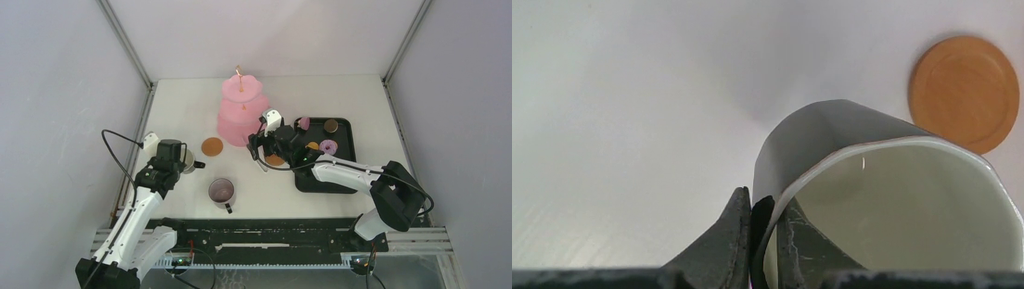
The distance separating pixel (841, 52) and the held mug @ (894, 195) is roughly 13.5 cm.
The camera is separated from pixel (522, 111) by 25.2 cm.
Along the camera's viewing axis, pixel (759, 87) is 27.6 cm out.
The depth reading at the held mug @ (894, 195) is 18.2 cm.
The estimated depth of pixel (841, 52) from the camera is 28.4 cm.
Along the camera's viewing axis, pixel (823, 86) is 28.2 cm out.
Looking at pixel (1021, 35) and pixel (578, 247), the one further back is pixel (1021, 35).
